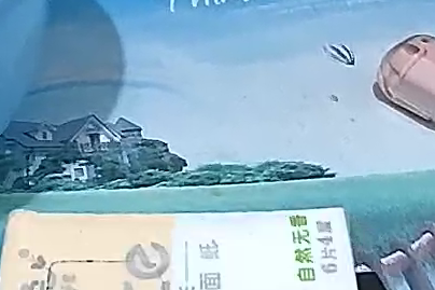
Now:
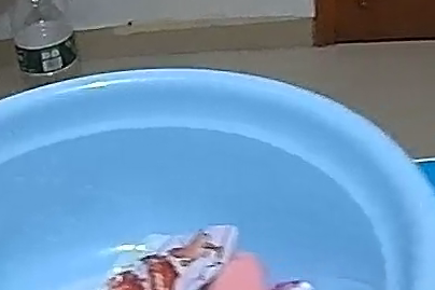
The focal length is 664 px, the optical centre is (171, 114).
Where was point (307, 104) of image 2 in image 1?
out of view
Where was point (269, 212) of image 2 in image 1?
out of view
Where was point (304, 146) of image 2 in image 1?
out of view
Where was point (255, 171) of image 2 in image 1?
out of view
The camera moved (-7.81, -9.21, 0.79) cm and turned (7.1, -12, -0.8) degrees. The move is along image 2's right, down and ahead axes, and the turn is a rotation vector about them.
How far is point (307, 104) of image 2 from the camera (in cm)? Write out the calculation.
Same point in image 1: out of view, so can't triangulate
Depth: about 32.5 cm
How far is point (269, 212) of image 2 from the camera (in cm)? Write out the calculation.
Same point in image 1: out of view, so can't triangulate
Depth: about 33.9 cm
